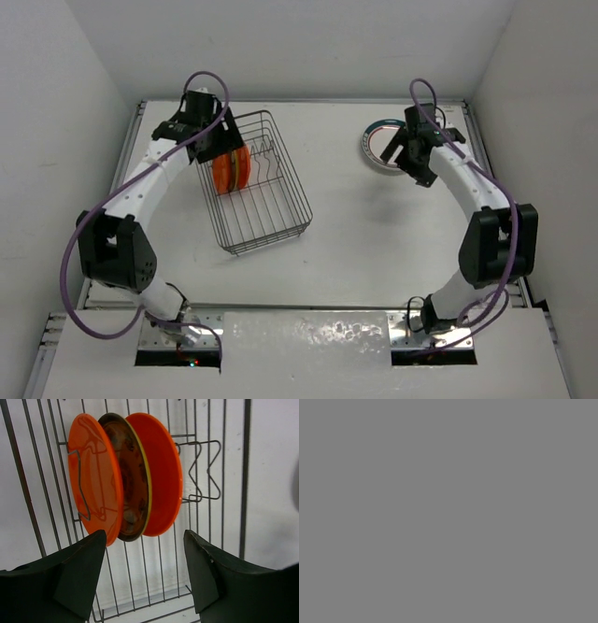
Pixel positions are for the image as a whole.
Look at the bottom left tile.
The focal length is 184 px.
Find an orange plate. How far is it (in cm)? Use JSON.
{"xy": [94, 488], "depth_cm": 19.9}
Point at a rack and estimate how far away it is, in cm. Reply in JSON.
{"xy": [246, 469], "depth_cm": 36.3}
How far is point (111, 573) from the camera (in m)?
0.322
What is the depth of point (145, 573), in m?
0.343
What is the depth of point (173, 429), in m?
0.302
